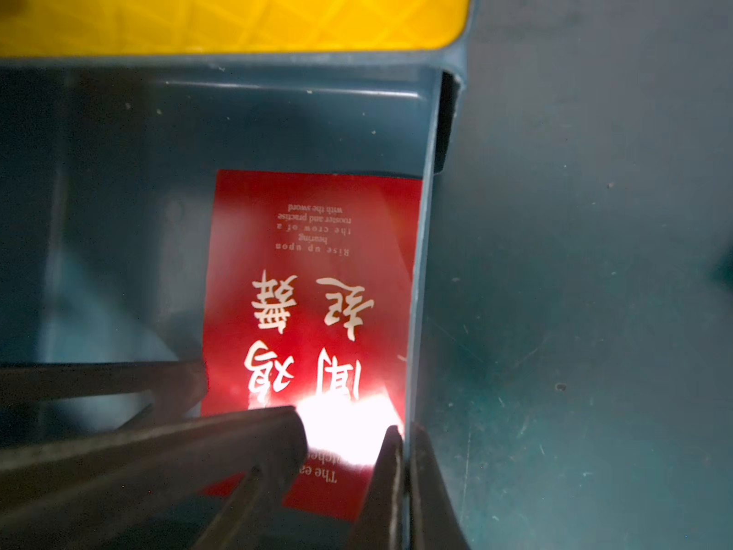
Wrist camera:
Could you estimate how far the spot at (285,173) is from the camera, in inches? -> 6.0 in
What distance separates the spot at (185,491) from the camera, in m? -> 0.071 m
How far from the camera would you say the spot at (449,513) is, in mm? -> 58 mm
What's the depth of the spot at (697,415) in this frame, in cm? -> 12.2 cm
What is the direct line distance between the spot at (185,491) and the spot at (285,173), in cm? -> 12.0 cm
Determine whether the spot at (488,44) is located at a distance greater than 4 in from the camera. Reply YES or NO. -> YES
